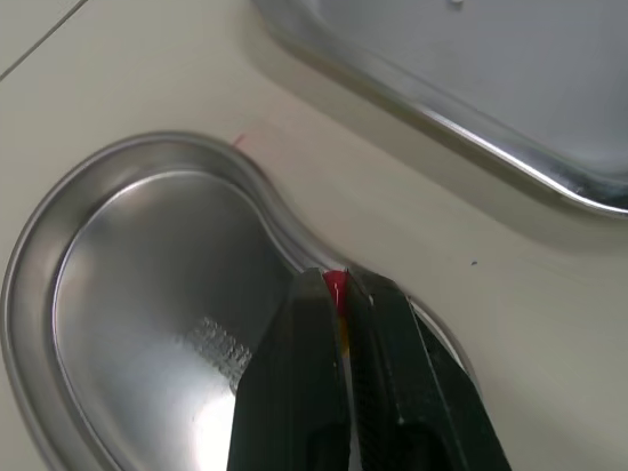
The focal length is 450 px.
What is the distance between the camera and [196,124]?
0.642 ft

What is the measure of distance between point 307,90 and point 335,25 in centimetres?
3.7

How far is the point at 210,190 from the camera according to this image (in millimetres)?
176

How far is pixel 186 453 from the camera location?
15.1 centimetres

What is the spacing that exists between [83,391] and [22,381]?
0.073 ft

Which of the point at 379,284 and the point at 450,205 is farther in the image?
the point at 450,205

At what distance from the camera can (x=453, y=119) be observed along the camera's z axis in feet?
0.518

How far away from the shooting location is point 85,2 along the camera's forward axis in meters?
0.236

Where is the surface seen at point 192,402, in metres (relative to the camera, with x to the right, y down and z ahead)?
(-0.043, 0.059, 0.156)

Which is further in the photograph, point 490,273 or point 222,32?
point 222,32

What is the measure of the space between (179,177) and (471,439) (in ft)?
0.492

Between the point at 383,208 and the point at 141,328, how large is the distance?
0.103m

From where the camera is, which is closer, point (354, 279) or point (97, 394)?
point (354, 279)

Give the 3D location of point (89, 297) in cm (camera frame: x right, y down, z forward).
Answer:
(-8.8, 2.4, 17.2)

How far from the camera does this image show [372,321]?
73 mm

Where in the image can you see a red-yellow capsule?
[333,290]

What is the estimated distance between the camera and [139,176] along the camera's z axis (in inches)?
7.16

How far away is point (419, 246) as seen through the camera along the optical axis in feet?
0.550
